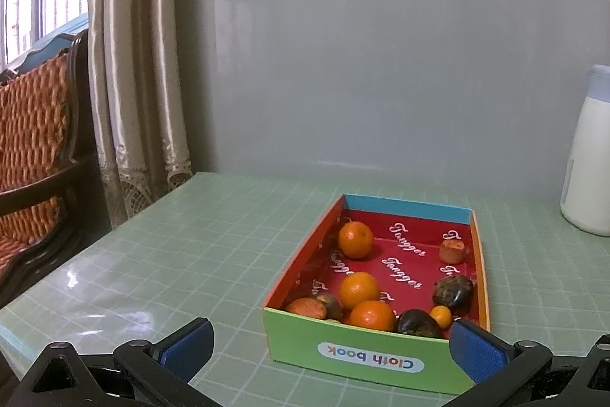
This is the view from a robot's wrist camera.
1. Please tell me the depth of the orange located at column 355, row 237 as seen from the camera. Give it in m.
0.392 meters
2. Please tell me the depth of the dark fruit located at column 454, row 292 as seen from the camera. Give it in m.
0.307 meters
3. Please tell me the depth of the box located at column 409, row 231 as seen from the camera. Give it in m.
0.433 meters
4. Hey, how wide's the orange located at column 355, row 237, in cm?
4.0 centimeters
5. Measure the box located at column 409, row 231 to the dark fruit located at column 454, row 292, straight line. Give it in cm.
13.9 centimeters
